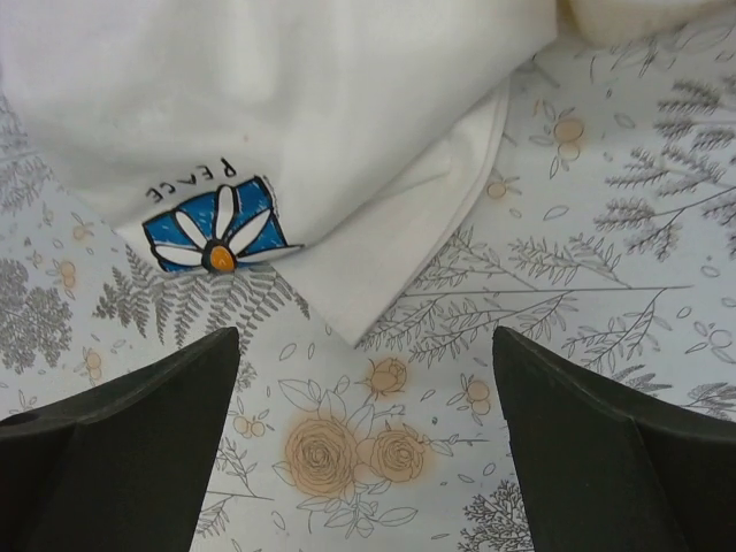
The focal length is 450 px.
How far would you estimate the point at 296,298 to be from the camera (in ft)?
0.791

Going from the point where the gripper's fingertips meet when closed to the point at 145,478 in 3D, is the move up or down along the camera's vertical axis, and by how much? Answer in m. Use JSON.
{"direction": "down", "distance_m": 0.020}

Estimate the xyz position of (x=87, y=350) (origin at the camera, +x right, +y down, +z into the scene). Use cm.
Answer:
(-17.1, 4.2, 27.4)

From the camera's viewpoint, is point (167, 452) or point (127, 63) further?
point (127, 63)

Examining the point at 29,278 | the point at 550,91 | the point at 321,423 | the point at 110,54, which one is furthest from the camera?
the point at 29,278

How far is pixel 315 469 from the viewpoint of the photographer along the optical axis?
23.6 cm

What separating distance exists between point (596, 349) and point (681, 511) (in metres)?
0.157

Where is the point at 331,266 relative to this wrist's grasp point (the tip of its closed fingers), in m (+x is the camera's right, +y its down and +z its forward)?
(-0.018, -0.027, 0.086)

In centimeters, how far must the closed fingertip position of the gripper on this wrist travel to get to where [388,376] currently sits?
8.5

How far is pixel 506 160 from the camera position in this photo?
217mm

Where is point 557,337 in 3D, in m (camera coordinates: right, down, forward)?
(0.088, 0.026, 0.209)

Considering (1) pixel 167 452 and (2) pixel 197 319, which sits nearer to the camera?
(1) pixel 167 452

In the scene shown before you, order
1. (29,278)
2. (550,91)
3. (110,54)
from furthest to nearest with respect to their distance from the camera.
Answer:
(29,278), (550,91), (110,54)

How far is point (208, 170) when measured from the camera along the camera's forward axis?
0.702ft

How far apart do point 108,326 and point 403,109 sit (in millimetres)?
212

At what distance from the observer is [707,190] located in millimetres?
196

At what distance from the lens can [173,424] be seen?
10.0 cm

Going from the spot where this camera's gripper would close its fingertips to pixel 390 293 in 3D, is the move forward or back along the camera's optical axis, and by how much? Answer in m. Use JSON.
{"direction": "forward", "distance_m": 0.078}

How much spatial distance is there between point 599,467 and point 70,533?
8.9 cm

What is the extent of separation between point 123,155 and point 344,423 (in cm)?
16.5

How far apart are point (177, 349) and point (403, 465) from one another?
14.1 centimetres

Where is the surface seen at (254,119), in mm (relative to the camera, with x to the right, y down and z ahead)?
(-54, -77, 215)

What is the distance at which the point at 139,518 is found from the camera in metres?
0.086

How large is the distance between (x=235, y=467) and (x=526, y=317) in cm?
17.4

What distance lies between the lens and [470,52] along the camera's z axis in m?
0.187

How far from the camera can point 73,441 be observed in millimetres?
67
